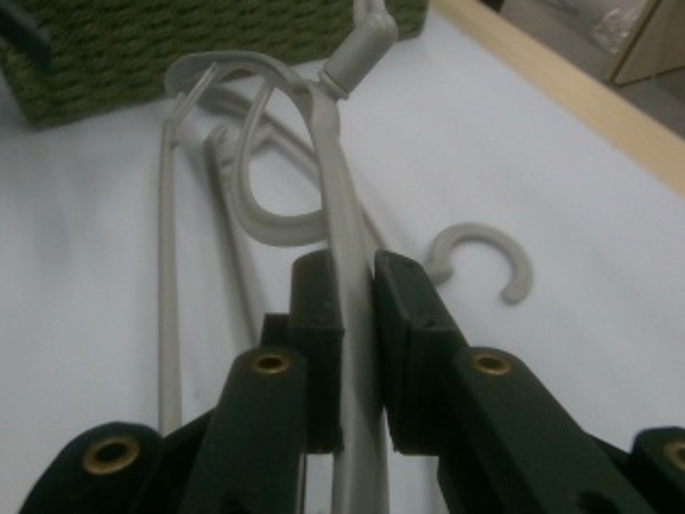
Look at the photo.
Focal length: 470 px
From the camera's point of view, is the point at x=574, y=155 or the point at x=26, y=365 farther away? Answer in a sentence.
I think the point at x=574, y=155.
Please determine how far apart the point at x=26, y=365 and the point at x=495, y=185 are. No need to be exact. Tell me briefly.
Around 0.33 meters.
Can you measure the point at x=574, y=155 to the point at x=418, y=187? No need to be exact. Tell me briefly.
Roughly 0.14 meters.
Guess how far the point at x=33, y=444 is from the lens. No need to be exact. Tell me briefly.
Approximately 0.22 meters.
